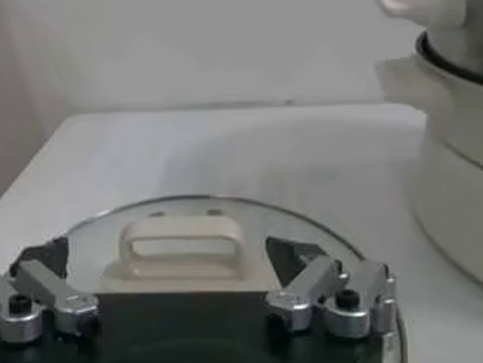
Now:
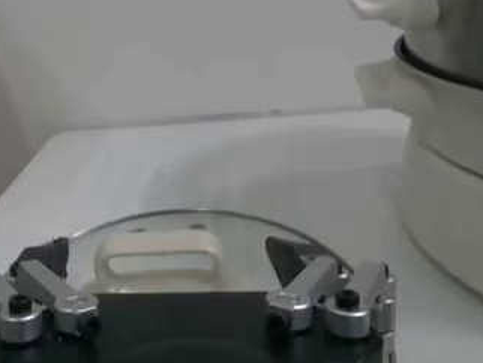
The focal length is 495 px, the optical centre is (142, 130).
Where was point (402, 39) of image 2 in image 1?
[424, 37]
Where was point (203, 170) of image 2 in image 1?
[217, 157]
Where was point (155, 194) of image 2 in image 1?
[170, 179]
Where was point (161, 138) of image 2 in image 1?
[175, 124]
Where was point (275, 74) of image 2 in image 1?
[290, 64]
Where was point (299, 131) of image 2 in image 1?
[312, 122]
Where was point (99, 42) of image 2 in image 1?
[116, 27]
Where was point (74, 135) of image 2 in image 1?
[88, 118]
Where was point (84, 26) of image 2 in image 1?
[102, 10]
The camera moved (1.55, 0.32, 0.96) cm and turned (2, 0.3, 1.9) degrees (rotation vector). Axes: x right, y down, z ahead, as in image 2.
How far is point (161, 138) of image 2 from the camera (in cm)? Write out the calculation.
In image 1: (175, 124)
Lens distortion: small
With the camera's turn undone = (175, 124) rotated by (-2, -0.3, -1.9) degrees = (172, 140)
Parallax in x = 172 - 161 = 11 px
Pixels from centre = 172 - 142 = 30 px
Depth = (focal length × move right - pixels from centre × move ahead) / parallax = (495 × 1.55 - 30 × 0.96) / 11 = (767.25 - 28.8) / 11 = 738.45 / 11 = 67.1 cm
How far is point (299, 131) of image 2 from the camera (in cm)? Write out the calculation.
In image 1: (312, 122)
Lens distortion: small
With the camera's turn undone = (312, 122) rotated by (-2, -0.3, -1.9) degrees = (309, 134)
Parallax in x = 309 - 299 = 10 px
Pixels from centre = 309 - 142 = 167 px
Depth = (focal length × move right - pixels from centre × move ahead) / parallax = (495 × 1.55 - 167 × 0.96) / 10 = (767.25 - 160.32) / 10 = 606.93 / 10 = 60.7 cm
